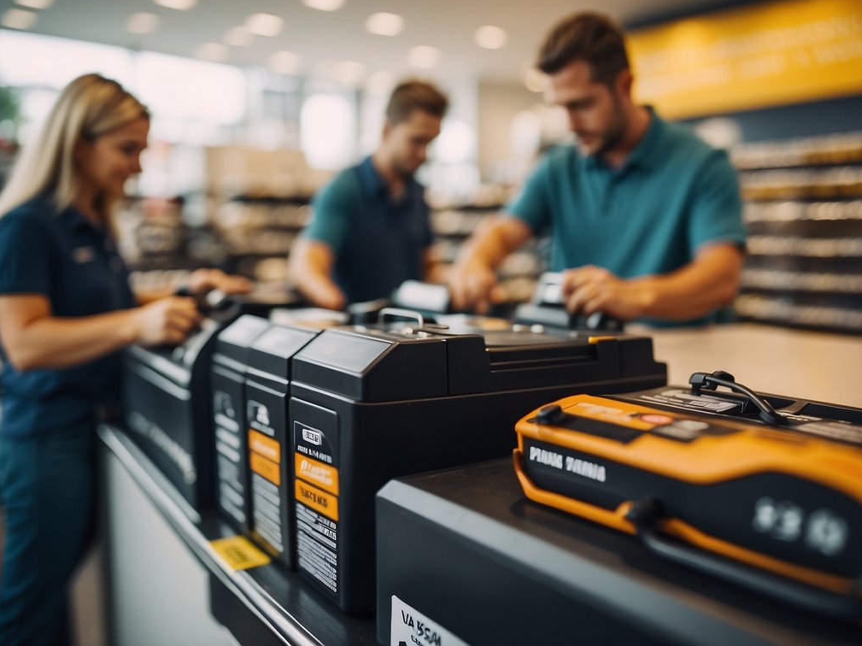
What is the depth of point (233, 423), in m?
1.077
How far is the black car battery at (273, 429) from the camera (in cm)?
93.0
